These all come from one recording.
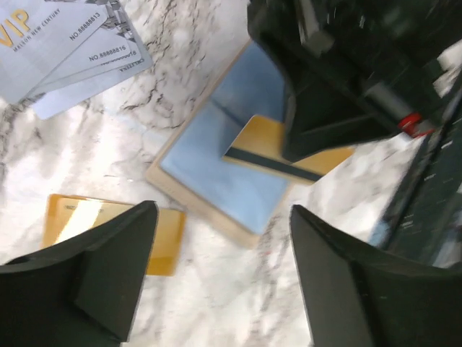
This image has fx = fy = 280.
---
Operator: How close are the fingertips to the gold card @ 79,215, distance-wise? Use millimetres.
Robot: 117 mm
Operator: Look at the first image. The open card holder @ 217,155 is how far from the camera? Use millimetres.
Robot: 221 mm
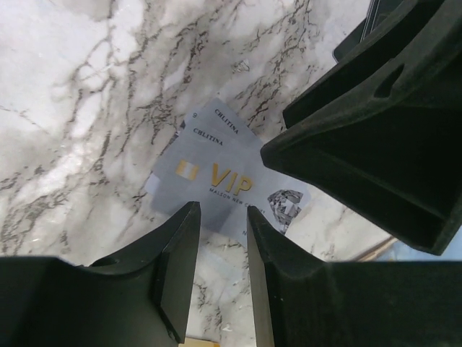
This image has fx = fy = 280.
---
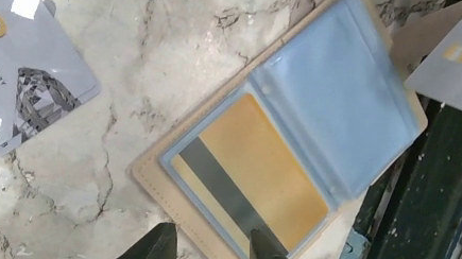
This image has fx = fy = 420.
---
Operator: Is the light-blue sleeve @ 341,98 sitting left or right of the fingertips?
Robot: right
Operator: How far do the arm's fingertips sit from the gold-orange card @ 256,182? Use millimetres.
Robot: 75 mm
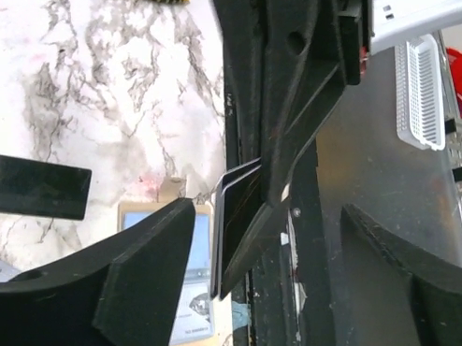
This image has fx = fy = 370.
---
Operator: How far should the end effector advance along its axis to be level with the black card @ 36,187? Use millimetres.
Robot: 126 mm
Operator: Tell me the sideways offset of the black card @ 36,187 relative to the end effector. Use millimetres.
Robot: left 226 mm
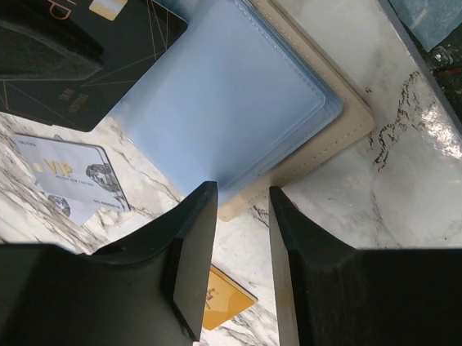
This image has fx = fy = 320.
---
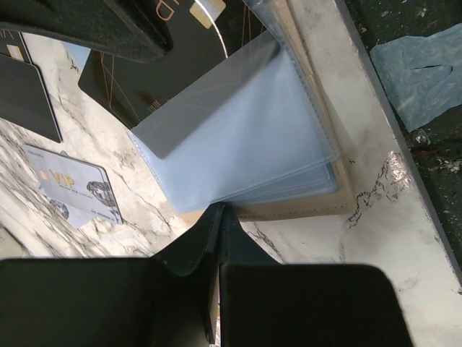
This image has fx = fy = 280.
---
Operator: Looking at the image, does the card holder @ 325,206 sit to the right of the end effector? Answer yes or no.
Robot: yes
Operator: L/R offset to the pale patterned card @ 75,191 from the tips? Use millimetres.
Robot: left 119 mm
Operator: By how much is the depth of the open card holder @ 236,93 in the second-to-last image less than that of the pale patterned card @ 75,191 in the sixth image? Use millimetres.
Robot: 97 mm
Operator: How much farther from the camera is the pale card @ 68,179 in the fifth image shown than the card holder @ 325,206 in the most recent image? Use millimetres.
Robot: 104 mm
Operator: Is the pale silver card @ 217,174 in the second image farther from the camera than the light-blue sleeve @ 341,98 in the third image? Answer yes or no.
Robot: no
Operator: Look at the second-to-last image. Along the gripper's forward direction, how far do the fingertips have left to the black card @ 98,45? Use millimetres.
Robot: 23 mm
